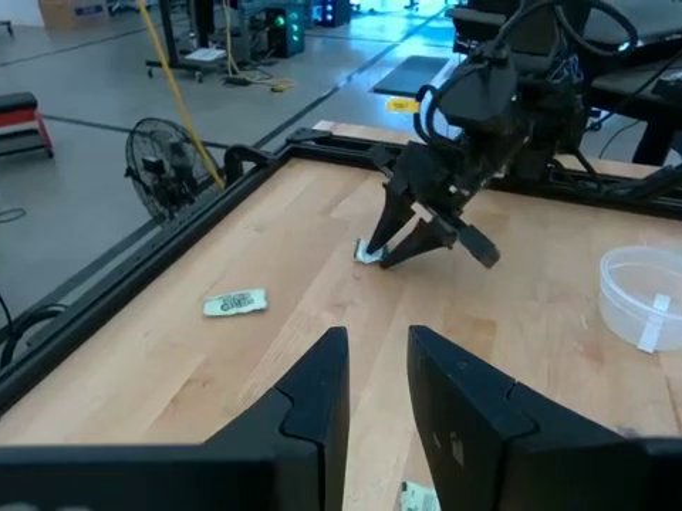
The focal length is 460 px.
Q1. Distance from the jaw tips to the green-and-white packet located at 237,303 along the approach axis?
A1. 31.9 cm.

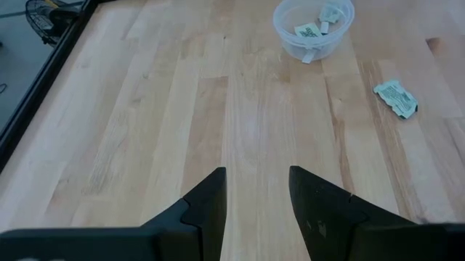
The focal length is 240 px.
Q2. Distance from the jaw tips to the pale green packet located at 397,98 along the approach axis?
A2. 18.7 cm.

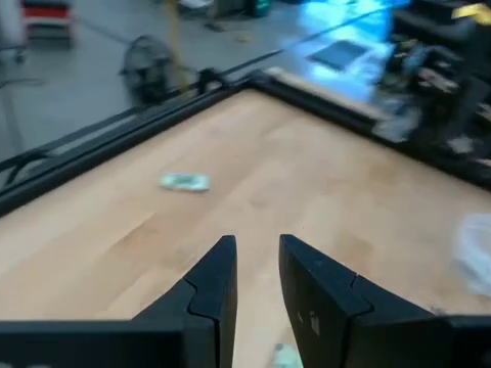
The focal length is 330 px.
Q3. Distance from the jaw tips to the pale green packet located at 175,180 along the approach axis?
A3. 31.9 cm.

